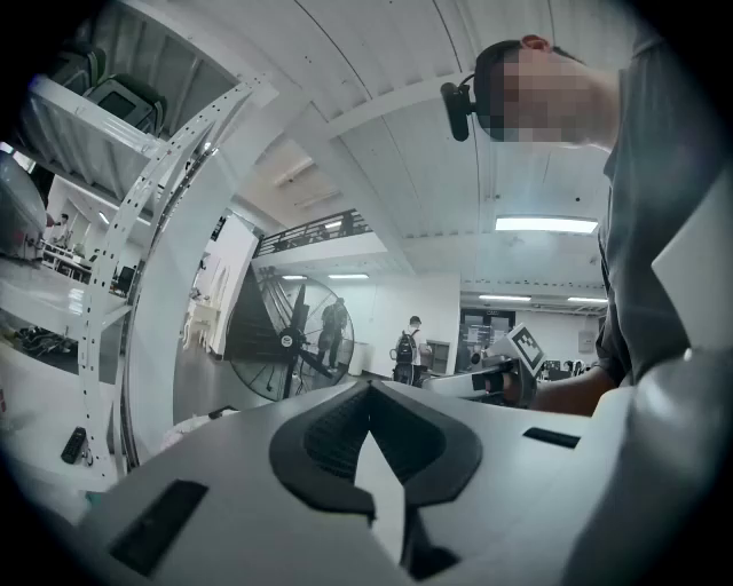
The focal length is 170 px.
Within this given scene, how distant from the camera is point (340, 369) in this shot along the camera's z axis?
999 mm

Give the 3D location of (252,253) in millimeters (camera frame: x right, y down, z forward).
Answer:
(-1888, -666, 2537)

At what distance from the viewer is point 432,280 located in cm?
359.0

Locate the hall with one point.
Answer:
[404, 350]

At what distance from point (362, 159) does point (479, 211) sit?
1.540 meters

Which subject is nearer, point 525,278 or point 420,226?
point 420,226

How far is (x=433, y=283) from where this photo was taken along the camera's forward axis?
3566 mm

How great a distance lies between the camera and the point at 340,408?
2.97 inches

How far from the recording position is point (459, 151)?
47.81 inches

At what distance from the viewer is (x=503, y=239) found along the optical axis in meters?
2.140

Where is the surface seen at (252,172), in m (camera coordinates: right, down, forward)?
(-3.766, -4.030, 4.420)

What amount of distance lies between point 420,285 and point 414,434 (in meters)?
3.791

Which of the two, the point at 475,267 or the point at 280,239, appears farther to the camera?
the point at 280,239

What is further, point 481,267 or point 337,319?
point 481,267

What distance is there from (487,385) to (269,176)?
7294mm

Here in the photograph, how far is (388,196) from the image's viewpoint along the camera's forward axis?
201.0 centimetres

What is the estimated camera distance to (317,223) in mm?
4464

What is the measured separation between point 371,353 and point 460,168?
350.8 cm
